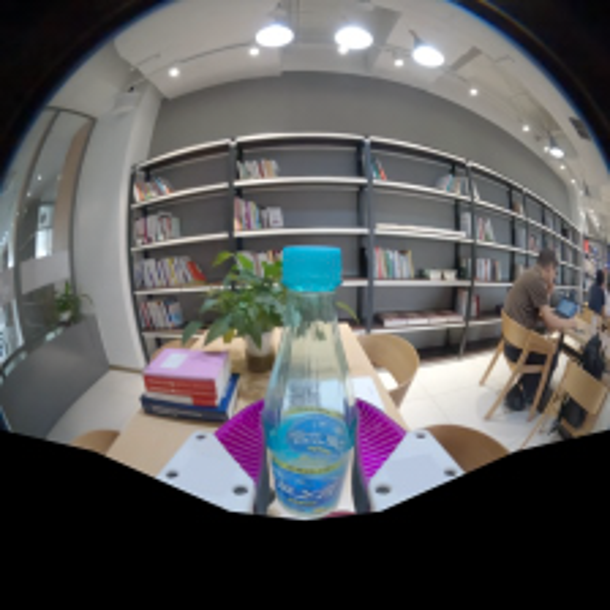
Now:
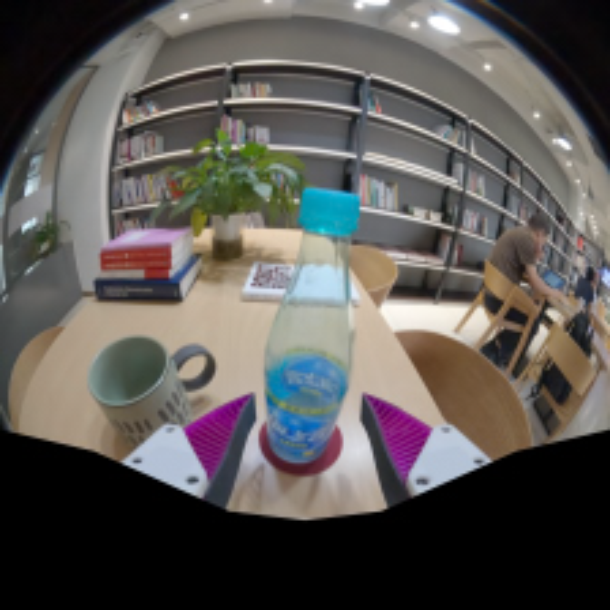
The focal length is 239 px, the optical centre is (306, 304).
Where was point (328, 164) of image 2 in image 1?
[342, 241]
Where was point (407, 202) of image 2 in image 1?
[421, 267]
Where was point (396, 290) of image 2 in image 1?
[422, 353]
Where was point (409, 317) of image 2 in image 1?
[436, 379]
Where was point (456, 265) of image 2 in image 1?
[475, 317]
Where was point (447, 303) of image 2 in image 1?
[471, 355]
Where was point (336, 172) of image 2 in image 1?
[351, 248]
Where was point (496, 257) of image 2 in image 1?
[512, 307]
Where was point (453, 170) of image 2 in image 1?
[461, 222]
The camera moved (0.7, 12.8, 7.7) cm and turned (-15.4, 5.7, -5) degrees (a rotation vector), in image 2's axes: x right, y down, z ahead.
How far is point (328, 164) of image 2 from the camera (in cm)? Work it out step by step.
In image 1: (342, 241)
Lens distortion: too large to triangulate
Estimated depth ≈ 178.5 cm
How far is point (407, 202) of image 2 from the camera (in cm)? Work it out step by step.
In image 1: (421, 267)
Lens distortion: too large to triangulate
Estimated depth ≈ 198.3 cm
